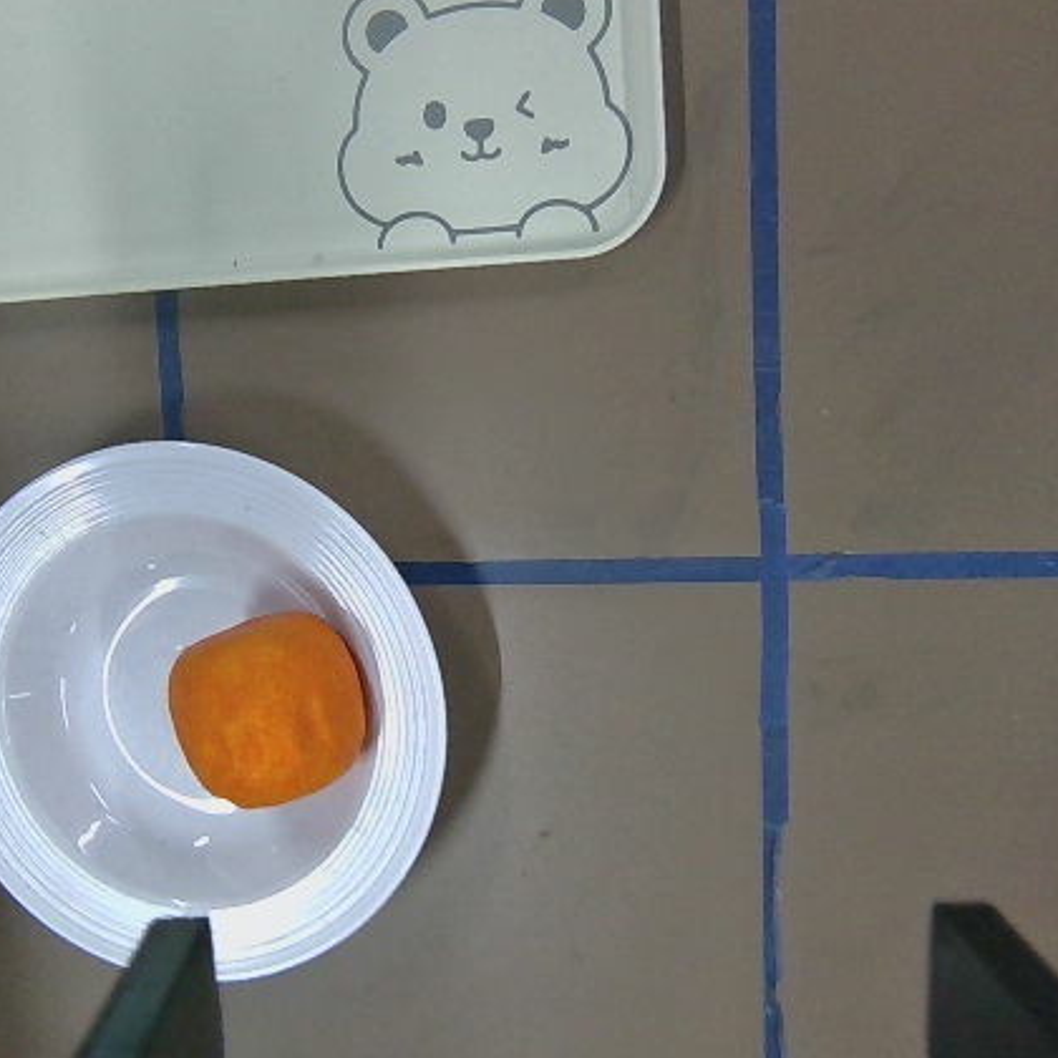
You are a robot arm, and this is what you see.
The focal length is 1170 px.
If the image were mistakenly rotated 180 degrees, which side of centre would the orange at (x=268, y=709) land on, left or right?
right

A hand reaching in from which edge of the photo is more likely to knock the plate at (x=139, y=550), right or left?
left

